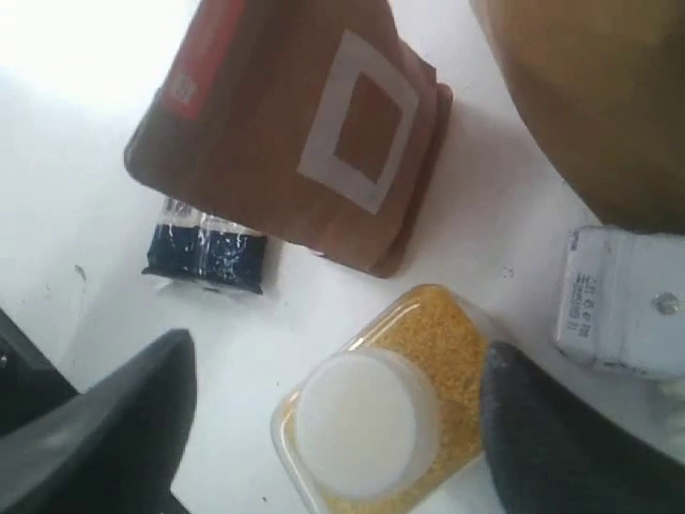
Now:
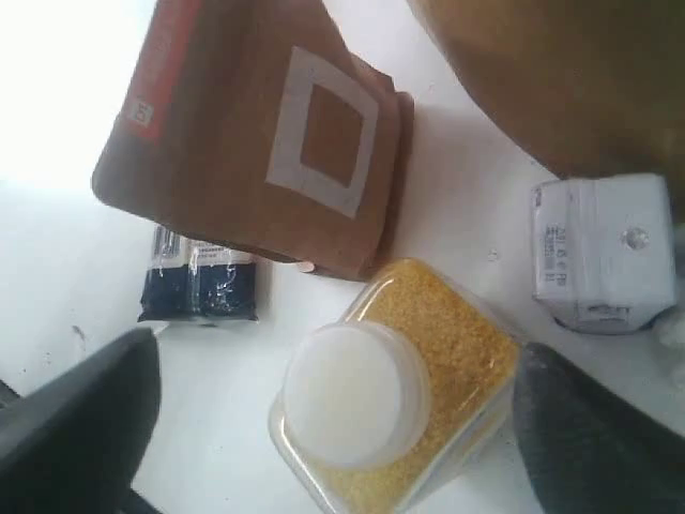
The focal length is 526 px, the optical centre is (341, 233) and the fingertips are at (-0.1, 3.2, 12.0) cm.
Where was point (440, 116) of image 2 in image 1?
[478, 115]
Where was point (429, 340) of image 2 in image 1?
[444, 375]
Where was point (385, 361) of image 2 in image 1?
[403, 403]
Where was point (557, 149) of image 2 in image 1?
[601, 187]
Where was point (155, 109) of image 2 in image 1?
[198, 87]
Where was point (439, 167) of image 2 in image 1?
[468, 169]
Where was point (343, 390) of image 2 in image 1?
[356, 422]
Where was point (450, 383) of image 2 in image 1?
[458, 421]
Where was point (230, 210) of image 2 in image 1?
[257, 198]
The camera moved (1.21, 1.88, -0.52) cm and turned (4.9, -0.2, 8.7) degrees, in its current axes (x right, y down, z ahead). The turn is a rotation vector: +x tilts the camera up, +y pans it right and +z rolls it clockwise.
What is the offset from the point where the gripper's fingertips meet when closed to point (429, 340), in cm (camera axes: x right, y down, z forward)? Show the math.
Match in image 1: (444, 375)
Lens distortion: small
Without the rotation = (444, 375) rotated by (-4.9, 0.2, -8.7) degrees = (473, 406)
Shift in y = 406 − 340 = 66 px
Pixels from centre = 406 − 233 = 173 px
Depth = (focal length × move down − pixels from centre × move ahead) ÷ shift = (526 × 1.88 − 173 × (-0.52)) ÷ 66 = (988.88 − (-89.96)) ÷ 66 = 1078.84 ÷ 66 = 16.3 cm
Right of the camera = (x − centre x) × depth ÷ focal length = (429 − 341) × 16.3 ÷ 526 = 2.7 cm
Down from the camera = (y − centre y) × depth ÷ focal length = (340 − 233) × 16.3 ÷ 526 = 3.3 cm
From the fingertips = (right, down, depth) − fingertips = (2.7, 3.3, 16.3) − (-0.1, 3.2, 12.0) = (2.8, 0.1, 4.3) cm
Between the fingers? no
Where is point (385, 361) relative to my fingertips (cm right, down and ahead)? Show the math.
Match in image 1: (403, 403)
Lens distortion: small
Without the rotation = (403, 403) rotated by (-4.9, 0.2, -8.7) degrees = (436, 442)
Shift in y = 442 − 361 = 81 px
Pixels from centre = 442 − 233 = 209 px
Depth = (focal length × move down − pixels from centre × move ahead) ÷ shift = (526 × 1.88 − 209 × (-0.52)) ÷ 81 = (988.88 − (-108.68)) ÷ 81 = 1097.56 ÷ 81 = 13.6 cm
Right of the camera = (x − centre x) × depth ÷ focal length = (385 − 341) × 13.6 ÷ 526 = 1.1 cm
Down from the camera = (y − centre y) × depth ÷ focal length = (361 − 233) × 13.6 ÷ 526 = 3.3 cm
From the fingertips = (right, down, depth) − fingertips = (1.1, 3.3, 13.6) − (-0.1, 3.2, 12.0) = (1.2, 0.1, 1.6) cm
Between the fingers? maybe
